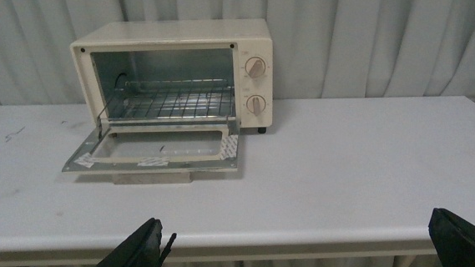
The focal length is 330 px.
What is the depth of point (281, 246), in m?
0.46
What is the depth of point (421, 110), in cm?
80.7
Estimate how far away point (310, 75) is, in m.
0.78
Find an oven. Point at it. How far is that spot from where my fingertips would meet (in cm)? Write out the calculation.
Where the fingertips would meet: at (281, 220), depth: about 10.0 cm
Oven: at (173, 88), depth: about 77.9 cm
Ahead = object depth - fingertip depth = 77.9 - 10.0 = 67.9 cm
Right of the fingertips: about -20.1 cm
Down from the fingertips: about -15.8 cm
Total distance = sqrt(ahead^2 + right^2 + down^2) = sqrt(67.9^2 + (-20.1)^2 + (-15.8)^2) = 72.6 cm
